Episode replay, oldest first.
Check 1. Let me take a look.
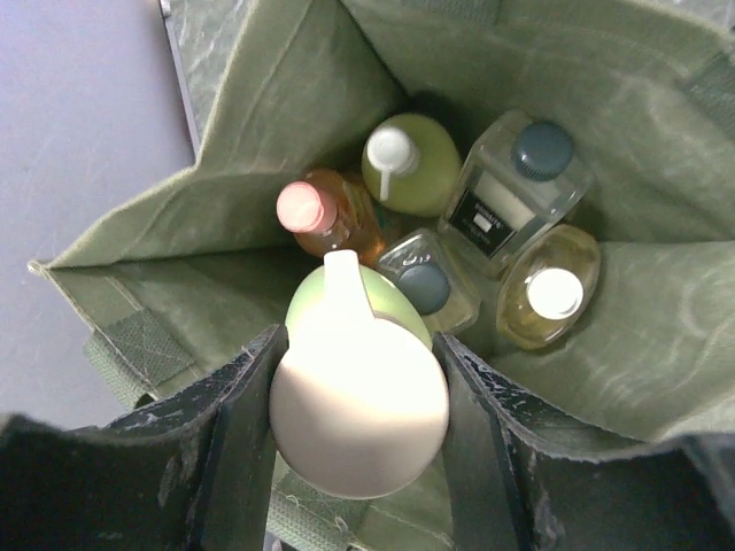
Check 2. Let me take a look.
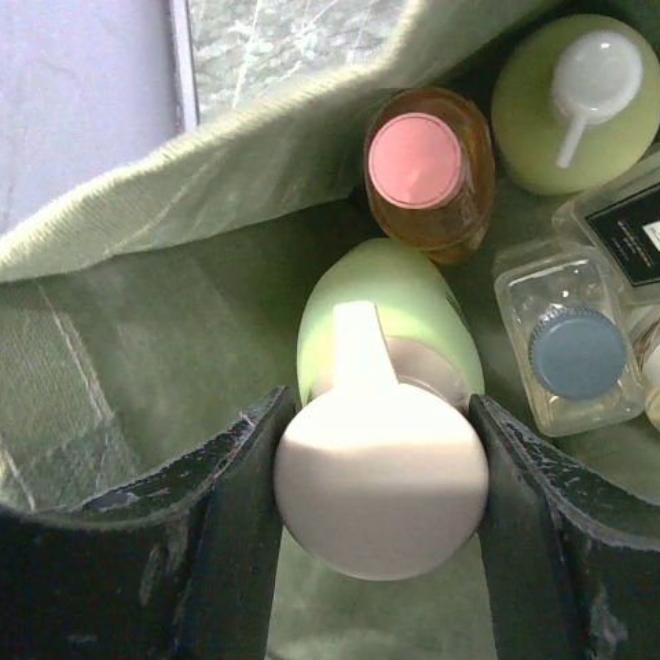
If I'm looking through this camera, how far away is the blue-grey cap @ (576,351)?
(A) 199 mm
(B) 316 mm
A

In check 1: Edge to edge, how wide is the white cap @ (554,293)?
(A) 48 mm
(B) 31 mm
B

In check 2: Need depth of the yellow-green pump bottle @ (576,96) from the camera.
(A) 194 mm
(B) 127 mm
A

